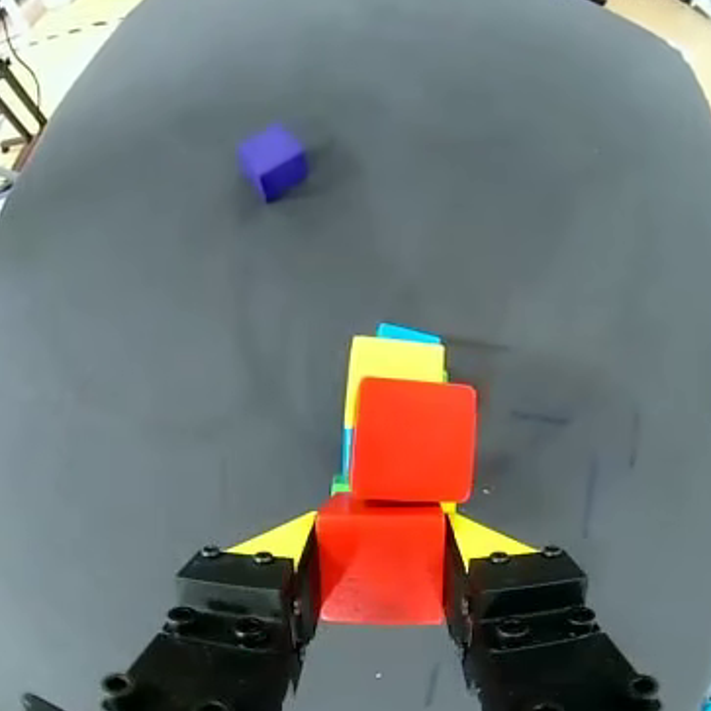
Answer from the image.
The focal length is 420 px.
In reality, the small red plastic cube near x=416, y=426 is 2.9 centimeters wide.
